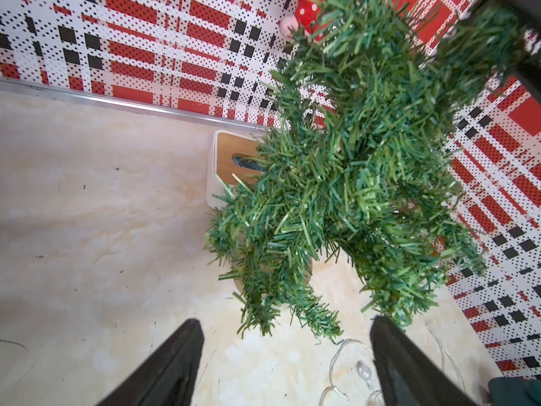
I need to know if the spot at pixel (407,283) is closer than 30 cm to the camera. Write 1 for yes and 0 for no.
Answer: 1
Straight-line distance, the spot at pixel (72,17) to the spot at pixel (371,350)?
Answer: 66.7 cm or so.
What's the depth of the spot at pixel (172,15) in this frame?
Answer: Somewhere near 39.6 cm.
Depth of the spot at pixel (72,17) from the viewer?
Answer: About 36.8 cm.
